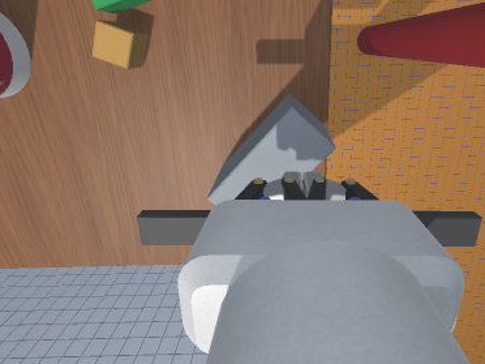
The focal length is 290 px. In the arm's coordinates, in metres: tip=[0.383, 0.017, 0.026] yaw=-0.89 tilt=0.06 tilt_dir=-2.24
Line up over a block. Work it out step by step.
Block: pixel (274, 150)
Spot straight below the gripper: (299, 166)
Gap right in the picture ≈ -0.016 m
Gap up in the picture ≈ 0.010 m
Picture right, in the arm's axes = (cos(yaw), sin(yaw)) = (cos(-0.89), sin(-0.89)) = (0.629, -0.777)
Picture up, in the arm's axes = (-sin(yaw), cos(yaw)) = (0.777, 0.629)
Move = gap right * picture right + gap up * picture up = -0.016 * (0.629, -0.777) + 0.010 * (0.777, 0.629) = (-0.002, 0.019) m
New position = tip + move = (0.383, 0.017) + (-0.002, 0.019) = (0.381, 0.036) m
Length of the move = sqrt((-0.002)^2 + 0.019^2) = 0.019 m
Already lined up (within 0.02 m)? 0.019 < 0.02, so yes
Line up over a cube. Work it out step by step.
Cube: pixel (119, 45)
Spot straight below the gripper: (299, 166)
Gap right in the picture ≈ -0.115 m
Gap up in the picture ≈ 0.070 m
Picture right, in the arm's axes = (cos(yaw), sin(yaw)) = (cos(-0.89), sin(-0.89)) = (0.629, -0.777)
Picture up, in the arm's axes = (-sin(yaw), cos(yaw)) = (0.777, 0.629)
Move = gap right * picture right + gap up * picture up = -0.115 * (0.629, -0.777) + 0.070 * (0.777, 0.629) = (-0.018, 0.133) m
New position = tip + move = (0.383, 0.017) + (-0.018, 0.133) = (0.365, 0.150) m
Length of the move = sqrt((-0.018)^2 + 0.133^2) = 0.134 m
Already lined up (within 0.02 m)? 0.134 >= 0.02, so no
